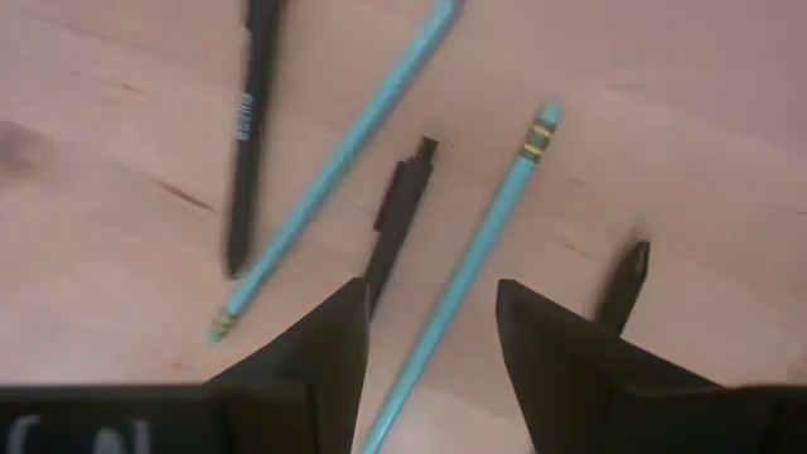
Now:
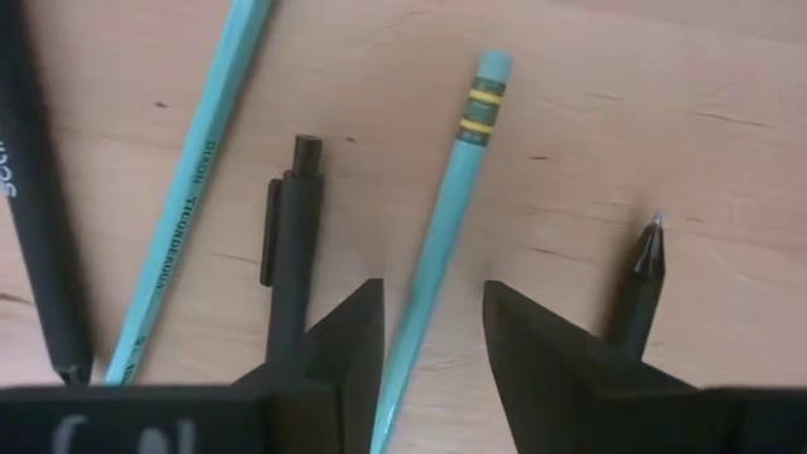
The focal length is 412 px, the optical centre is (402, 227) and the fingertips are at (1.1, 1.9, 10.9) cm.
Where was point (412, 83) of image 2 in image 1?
[498, 115]
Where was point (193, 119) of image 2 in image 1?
[362, 112]
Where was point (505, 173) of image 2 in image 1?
[546, 184]
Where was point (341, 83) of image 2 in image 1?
[456, 108]
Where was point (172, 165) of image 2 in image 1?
[338, 140]
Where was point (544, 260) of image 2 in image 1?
[565, 251]
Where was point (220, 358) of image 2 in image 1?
[326, 275]
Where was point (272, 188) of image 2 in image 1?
[398, 167]
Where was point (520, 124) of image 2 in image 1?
[563, 156]
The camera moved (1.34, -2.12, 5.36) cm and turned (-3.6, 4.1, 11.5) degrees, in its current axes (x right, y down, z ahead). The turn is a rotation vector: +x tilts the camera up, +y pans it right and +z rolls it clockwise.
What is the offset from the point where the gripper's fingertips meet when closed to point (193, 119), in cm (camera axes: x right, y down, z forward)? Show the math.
Match in image 1: (362, 112)
Lens distortion: small
With the camera's turn undone = (362, 112) rotated by (3.6, -4.1, -11.5) degrees = (306, 96)
Disparity in x = 306 - 193 = 113 px
Pixels from centre = 306 - 402 = -96 px
Depth = (focal length * move right - pixels from centre * move ahead) / disparity = (412 * 1.34 - (-96) * 5.36) / 113 = (552.08 - (-514.56)) / 113 = 1066.64 / 113 = 9.4 cm
Right of the camera = (x - centre x) * depth / focal length = (193 - 402) * 9.4 / 412 = -4.8 cm
Down from the camera = (y - centre y) * depth / focal length = (119 - 227) * 9.4 / 412 = -2.5 cm
From the fingertips = (right, down, depth) - fingertips = (-4.8, -2.5, 9.4) - (1.1, 1.9, 10.9) = (-5.9, -4.4, -1.5) cm
Would the fingertips close on that exact spot? no
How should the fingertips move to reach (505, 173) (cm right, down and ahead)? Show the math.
Match in image 1: (546, 184)
Lens distortion: small
With the camera's turn undone = (546, 184) rotated by (3.6, -4.1, -11.5) degrees = (501, 134)
Disparity in y = 134 - 173 = -39 px
Pixels from centre = 134 - 227 = -93 px
Depth = (focal length * move down - pixels from centre * move ahead) / disparity = (412 * (-2.12) - (-93) * 5.36) / (-39) = (-873.44 - (-498.48)) / (-39) = -374.96 / (-39) = 9.6 cm
Right of the camera = (x - centre x) * depth / focal length = (505 - 402) * 9.6 / 412 = 2.4 cm
Down from the camera = (y - centre y) * depth / focal length = (173 - 227) * 9.6 / 412 = -1.3 cm
From the fingertips = (right, down, depth) - fingertips = (2.4, -1.3, 9.6) - (1.1, 1.9, 10.9) = (1.3, -3.2, -1.3) cm
Would the fingertips close on that exact spot? no
